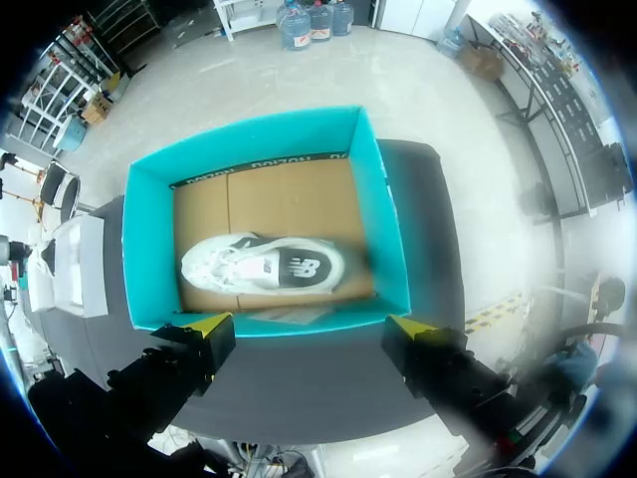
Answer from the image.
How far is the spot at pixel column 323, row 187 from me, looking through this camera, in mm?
390 millimeters
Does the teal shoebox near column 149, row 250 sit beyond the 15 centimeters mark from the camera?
yes
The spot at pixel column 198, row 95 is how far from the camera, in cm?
44.2 centimeters
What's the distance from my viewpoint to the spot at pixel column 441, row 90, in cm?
43.7 centimeters
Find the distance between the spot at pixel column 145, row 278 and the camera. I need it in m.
0.278 meters
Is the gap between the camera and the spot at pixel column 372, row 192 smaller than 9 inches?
no
